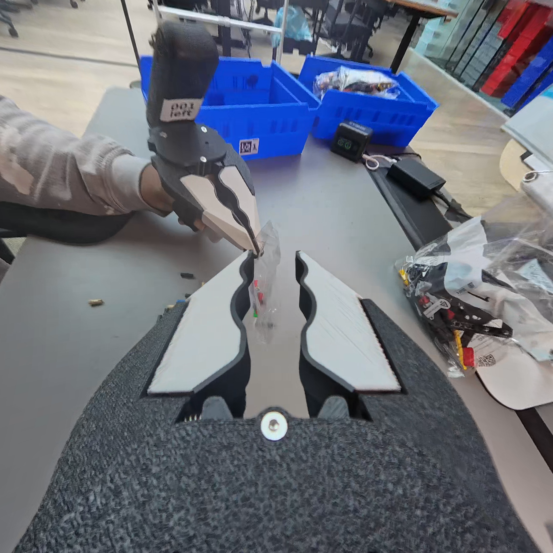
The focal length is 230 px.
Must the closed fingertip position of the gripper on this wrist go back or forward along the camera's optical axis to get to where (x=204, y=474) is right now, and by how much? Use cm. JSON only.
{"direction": "back", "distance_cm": 10.8}

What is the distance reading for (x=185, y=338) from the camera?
78mm

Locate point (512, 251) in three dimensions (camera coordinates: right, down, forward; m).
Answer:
(0.217, -0.023, 0.213)

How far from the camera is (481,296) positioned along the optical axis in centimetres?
23.2

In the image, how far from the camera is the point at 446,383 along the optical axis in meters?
0.07

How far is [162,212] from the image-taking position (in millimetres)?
313

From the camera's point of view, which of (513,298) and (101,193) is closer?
(513,298)

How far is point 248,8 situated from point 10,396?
4.57 m

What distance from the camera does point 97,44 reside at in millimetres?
2365

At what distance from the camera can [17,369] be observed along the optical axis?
0.736 ft

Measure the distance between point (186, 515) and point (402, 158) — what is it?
0.72 metres

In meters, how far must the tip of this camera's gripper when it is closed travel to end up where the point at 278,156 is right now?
0.43

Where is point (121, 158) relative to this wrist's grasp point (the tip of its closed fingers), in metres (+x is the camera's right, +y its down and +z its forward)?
(-0.188, -0.129, 0.129)

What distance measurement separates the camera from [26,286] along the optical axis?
269 mm

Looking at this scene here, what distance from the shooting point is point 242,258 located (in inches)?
4.86

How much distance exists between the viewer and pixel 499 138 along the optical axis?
2.71 metres

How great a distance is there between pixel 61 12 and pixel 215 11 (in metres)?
2.06

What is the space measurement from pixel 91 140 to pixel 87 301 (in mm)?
196

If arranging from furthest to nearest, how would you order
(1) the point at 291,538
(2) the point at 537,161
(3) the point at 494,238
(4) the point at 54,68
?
(4) the point at 54,68, (2) the point at 537,161, (3) the point at 494,238, (1) the point at 291,538

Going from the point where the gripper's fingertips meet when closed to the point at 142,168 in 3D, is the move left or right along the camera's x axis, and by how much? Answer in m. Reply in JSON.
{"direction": "left", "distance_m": 0.158}

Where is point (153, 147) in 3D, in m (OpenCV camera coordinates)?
(-0.119, -0.125, 0.226)

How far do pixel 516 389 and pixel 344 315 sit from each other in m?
0.36

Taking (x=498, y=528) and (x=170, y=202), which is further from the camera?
(x=170, y=202)

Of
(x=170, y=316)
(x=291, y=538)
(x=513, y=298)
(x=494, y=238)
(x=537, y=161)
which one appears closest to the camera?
(x=291, y=538)

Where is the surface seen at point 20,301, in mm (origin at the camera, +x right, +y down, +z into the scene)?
(-287, 28, 260)

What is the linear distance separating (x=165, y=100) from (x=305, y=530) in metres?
0.28
